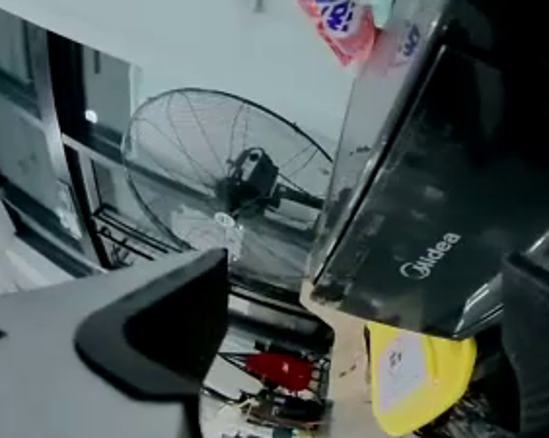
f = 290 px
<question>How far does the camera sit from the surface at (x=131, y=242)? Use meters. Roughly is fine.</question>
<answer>Depth: 2.7 metres.</answer>
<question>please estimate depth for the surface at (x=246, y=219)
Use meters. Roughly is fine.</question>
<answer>About 1.0 metres.</answer>
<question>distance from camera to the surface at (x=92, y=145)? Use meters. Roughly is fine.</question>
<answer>I'd estimate 2.0 metres.</answer>
